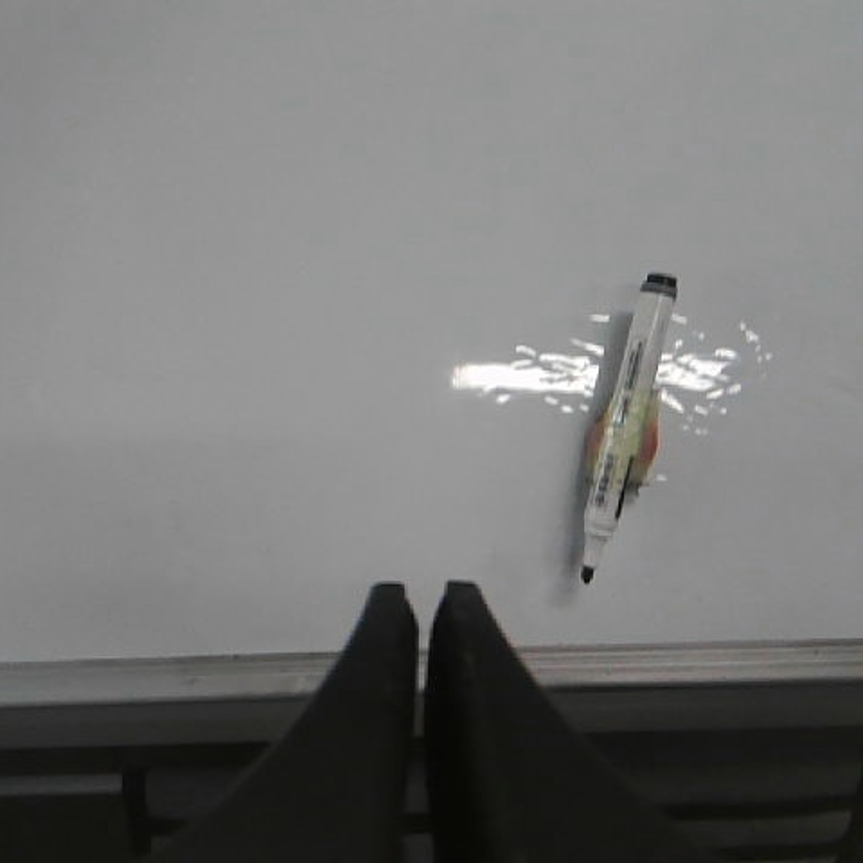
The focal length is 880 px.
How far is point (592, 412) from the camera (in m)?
0.394
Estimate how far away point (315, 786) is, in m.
0.070
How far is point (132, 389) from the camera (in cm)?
39.1
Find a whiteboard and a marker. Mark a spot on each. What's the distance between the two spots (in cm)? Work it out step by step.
Whiteboard: pixel (238, 295), depth ≈ 39.4 cm
Marker: pixel (626, 418), depth ≈ 37.1 cm
Gap in the image plane ≈ 17.6 cm
Depth gap = 39.4 - 37.1 = 2.3 cm
Total distance = √(gap in the image plane² + depth gap²) = √(17.6² + 2.3²) = 17.7 cm
